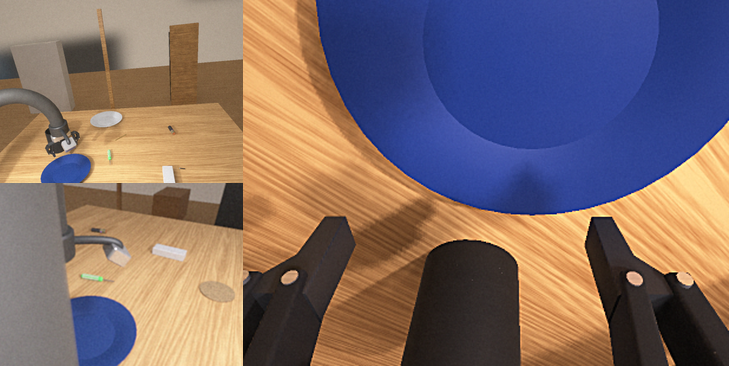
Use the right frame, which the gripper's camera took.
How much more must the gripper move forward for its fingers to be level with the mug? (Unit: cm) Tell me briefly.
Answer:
2.8 centimetres or so.
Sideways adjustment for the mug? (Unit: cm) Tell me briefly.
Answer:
0.9 centimetres left or so.
